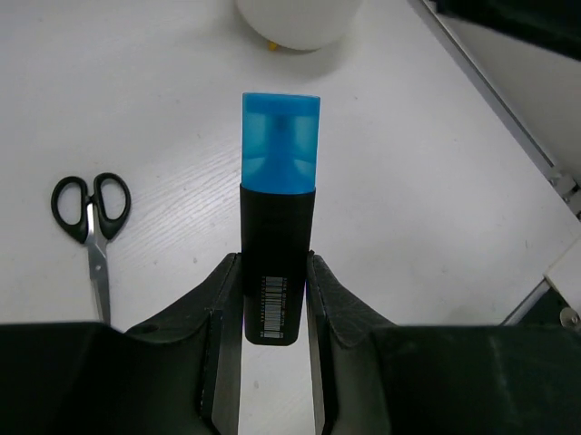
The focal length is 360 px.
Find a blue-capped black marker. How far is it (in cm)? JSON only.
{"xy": [279, 122], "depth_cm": 11.3}
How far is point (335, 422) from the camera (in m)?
0.069
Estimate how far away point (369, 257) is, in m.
0.373
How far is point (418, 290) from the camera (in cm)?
37.6
